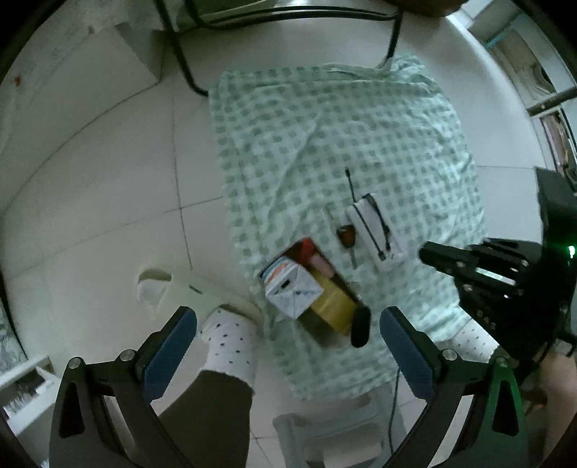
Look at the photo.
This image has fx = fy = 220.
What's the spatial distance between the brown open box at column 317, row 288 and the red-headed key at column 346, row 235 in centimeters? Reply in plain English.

The distance separating the brown open box at column 317, row 288 and the red-headed key at column 346, row 235 is roughly 18.1 centimetres.

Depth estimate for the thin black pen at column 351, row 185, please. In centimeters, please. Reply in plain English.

From where the picture was taken, the thin black pen at column 351, row 185 is about 37.0 centimetres away.

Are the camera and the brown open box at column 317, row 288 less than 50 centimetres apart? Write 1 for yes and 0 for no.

1

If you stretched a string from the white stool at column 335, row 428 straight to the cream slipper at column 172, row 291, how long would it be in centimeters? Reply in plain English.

The cream slipper at column 172, row 291 lies at a distance from the white stool at column 335, row 428 of about 40.8 centimetres.

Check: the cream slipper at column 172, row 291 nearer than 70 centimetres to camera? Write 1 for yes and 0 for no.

1

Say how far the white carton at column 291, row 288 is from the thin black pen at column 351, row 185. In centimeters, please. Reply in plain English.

The straight-line distance between the white carton at column 291, row 288 and the thin black pen at column 351, row 185 is 23.4 centimetres.

